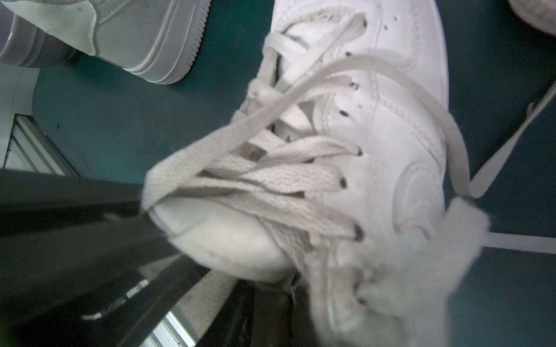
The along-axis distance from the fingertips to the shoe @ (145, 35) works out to 127 mm.
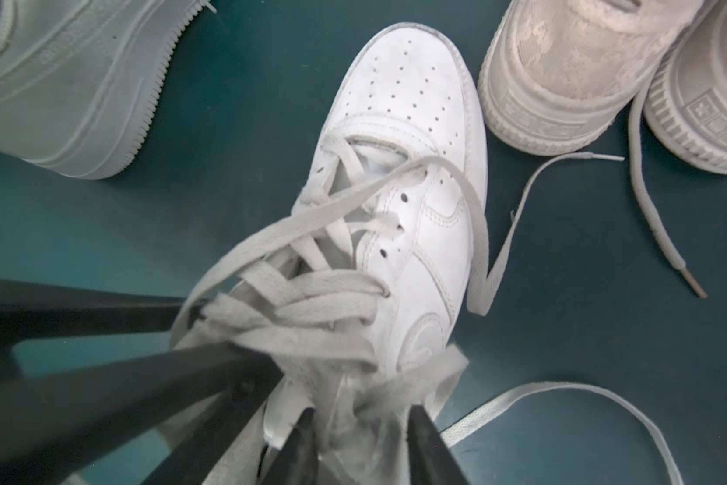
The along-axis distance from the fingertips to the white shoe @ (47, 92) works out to 125 mm.
